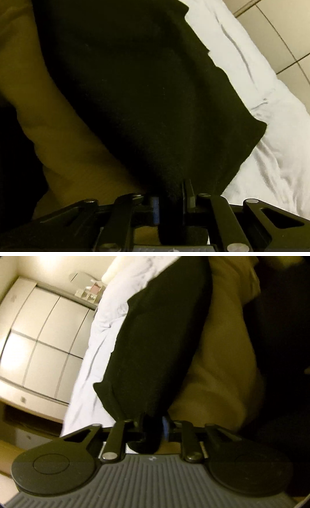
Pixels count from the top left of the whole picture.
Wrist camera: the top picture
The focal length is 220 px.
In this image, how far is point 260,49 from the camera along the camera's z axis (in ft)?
6.64

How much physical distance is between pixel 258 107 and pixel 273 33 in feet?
6.12

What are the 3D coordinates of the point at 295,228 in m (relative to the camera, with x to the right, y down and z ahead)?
(0.048, 0.035, 0.056)

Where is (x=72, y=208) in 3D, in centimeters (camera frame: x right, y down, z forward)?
(-3.6, 3.4, 8.2)

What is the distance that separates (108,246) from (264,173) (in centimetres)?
38.4

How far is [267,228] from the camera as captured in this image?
0.06 m

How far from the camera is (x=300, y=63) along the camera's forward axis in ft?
5.88

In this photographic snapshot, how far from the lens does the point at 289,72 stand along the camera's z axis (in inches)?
74.49

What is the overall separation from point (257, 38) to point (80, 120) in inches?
94.13

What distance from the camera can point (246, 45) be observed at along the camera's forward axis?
92.6 centimetres

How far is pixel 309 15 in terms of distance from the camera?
1.59m

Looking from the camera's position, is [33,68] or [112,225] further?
[33,68]

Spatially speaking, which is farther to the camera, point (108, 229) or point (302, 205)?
point (302, 205)

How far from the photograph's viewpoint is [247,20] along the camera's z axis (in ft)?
6.58

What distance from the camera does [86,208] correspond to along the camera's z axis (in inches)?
3.25

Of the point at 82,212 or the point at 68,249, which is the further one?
the point at 82,212

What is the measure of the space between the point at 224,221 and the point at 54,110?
5.04 inches
